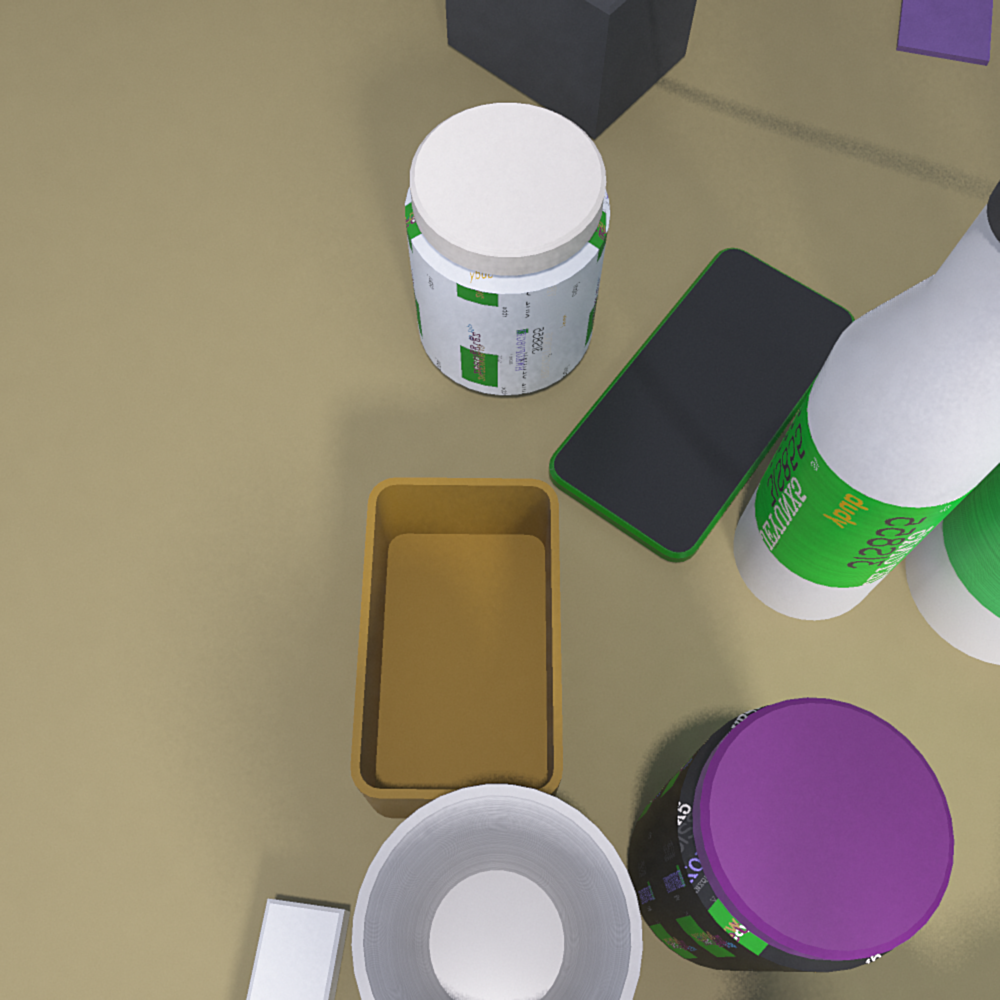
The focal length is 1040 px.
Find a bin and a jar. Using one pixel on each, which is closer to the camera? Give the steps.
Bin: at (458, 641), depth ≈ 42.0 cm
Jar: at (506, 245), depth ≈ 37.8 cm
Compare the depths: 37.8 < 42.0
Answer: jar
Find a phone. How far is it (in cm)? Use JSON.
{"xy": [700, 404], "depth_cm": 45.9}
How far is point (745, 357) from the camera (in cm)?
46.9
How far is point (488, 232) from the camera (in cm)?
38.1
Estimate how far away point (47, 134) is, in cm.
53.2
